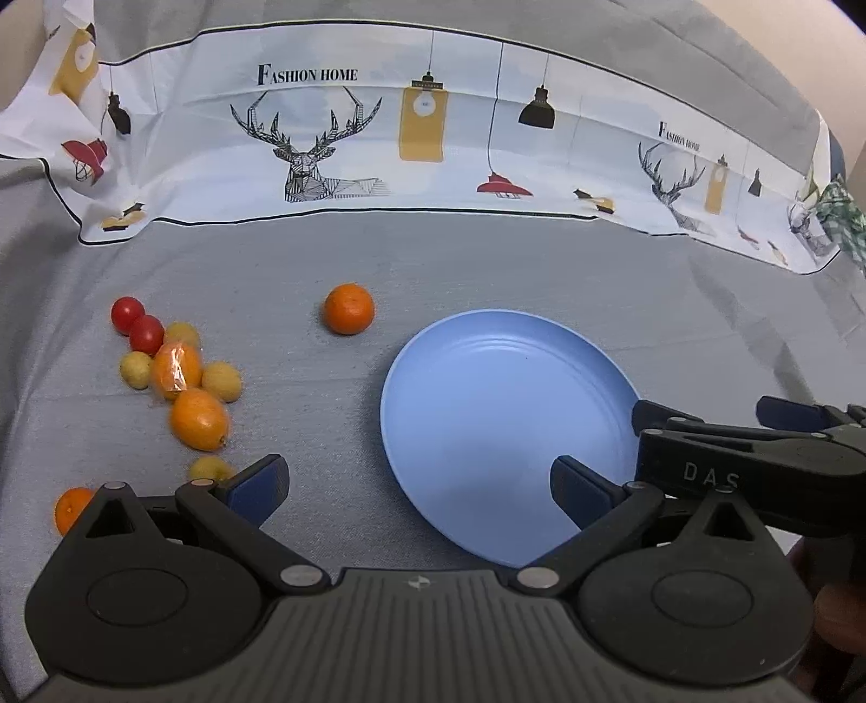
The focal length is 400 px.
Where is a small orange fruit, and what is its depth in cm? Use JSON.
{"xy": [176, 367], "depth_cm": 23.3}
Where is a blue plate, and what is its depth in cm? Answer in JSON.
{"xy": [488, 393], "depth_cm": 29.7}
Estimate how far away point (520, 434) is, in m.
0.282
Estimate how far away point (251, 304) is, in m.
0.316
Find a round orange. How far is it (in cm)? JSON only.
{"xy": [347, 309], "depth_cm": 30.2}
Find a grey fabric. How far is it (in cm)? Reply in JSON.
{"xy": [714, 84], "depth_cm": 47.2}
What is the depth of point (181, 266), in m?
0.323
